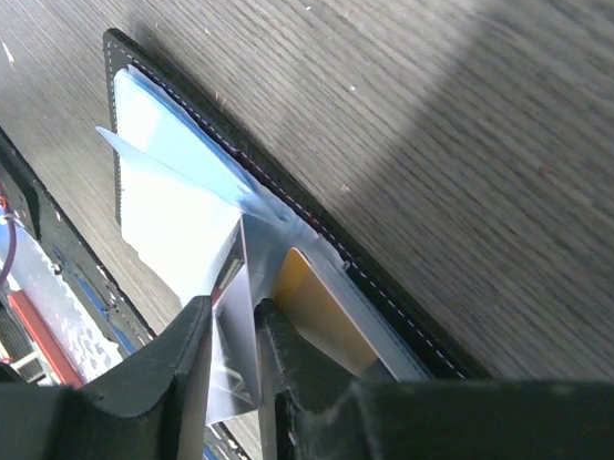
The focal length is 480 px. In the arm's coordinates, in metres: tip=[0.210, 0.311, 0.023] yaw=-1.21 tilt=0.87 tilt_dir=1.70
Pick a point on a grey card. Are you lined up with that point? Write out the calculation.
Grey card: at (241, 329)
Spot straight below the gripper: (266, 283)
Error right in the picture ≈ 0.011 m (measured in the arm's xy plane; from this camera angle, the point appears left of the landing spot)
Error up in the picture ≈ 0.002 m
Picture right, in the arm's axes = (cos(yaw), sin(yaw)) = (cos(-1.21), sin(-1.21)) = (0.353, -0.936)
Picture up, in the arm's axes = (-sin(yaw), cos(yaw)) = (0.936, 0.353)
Move = error right × picture right + error up × picture up = 0.011 × (0.353, -0.936) + 0.002 × (0.936, 0.353) = (0.006, -0.010) m
Target = tip + move = (0.210, 0.311) + (0.006, -0.010) = (0.216, 0.301) m
Distance to move = √(0.006² + (-0.010)²) = 0.012 m
Lined up (within 0.02 m)? 0.012 < 0.02, so yes
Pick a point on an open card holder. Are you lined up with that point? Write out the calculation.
Open card holder: at (314, 218)
Spot straight below the gripper: (266, 283)
Error right in the picture ≈ 0.019 m
Error up in the picture ≈ 0.039 m
Picture right, in the arm's axes = (cos(yaw), sin(yaw)) = (cos(-1.21), sin(-1.21)) = (0.353, -0.936)
Picture up, in the arm's axes = (-sin(yaw), cos(yaw)) = (0.936, 0.353)
Move = error right × picture right + error up × picture up = 0.019 × (0.353, -0.936) + 0.039 × (0.936, 0.353) = (0.043, -0.004) m
Target = tip + move = (0.210, 0.311) + (0.043, -0.004) = (0.253, 0.307) m
Distance to move = √(0.043² + (-0.004)²) = 0.043 m
Lined up (within 0.02 m)? 0.043 ≥ 0.02, so no
